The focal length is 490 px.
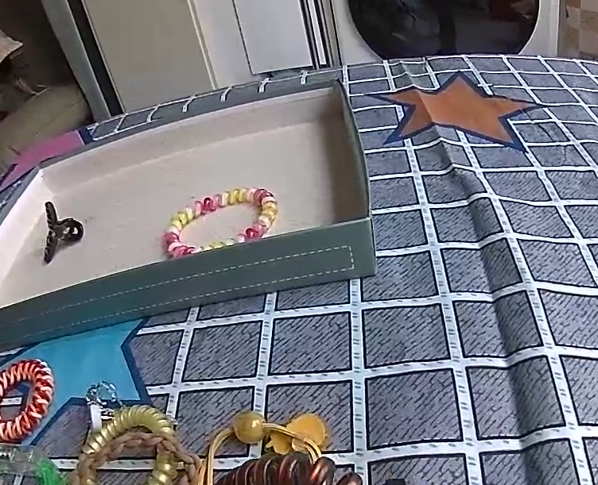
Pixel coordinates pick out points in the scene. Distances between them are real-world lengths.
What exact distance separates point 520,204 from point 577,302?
8.3 cm

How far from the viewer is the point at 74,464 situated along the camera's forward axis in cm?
19.8

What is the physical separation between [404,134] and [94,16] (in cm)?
100.5

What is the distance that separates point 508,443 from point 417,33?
4.160 ft

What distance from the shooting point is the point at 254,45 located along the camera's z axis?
137.5 centimetres

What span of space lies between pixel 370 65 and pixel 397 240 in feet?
1.01

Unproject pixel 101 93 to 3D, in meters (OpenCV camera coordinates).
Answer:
(-0.512, -0.417, 1.176)

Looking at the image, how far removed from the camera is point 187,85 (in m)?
1.14

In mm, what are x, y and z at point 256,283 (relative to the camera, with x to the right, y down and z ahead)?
(-22, 21, 250)

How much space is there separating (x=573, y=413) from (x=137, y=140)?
39.4 centimetres

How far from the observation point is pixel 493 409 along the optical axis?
175 millimetres

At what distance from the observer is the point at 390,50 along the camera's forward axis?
1271 millimetres

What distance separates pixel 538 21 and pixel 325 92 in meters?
1.08

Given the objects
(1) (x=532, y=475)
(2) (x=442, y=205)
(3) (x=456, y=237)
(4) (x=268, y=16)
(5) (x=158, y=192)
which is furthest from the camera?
(4) (x=268, y=16)

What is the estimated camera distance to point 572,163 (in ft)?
0.99

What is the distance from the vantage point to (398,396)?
0.619ft

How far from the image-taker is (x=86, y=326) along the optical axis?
0.867 feet

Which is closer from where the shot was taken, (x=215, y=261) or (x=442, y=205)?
(x=215, y=261)

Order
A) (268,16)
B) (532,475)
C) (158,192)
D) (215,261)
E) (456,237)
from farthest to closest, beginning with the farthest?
(268,16) > (158,192) > (456,237) > (215,261) > (532,475)

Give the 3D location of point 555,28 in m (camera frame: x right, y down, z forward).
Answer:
(0.666, -0.645, 1.140)

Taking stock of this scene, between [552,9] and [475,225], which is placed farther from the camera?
[552,9]

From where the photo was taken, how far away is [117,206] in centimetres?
37.4

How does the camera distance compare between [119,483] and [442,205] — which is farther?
[442,205]
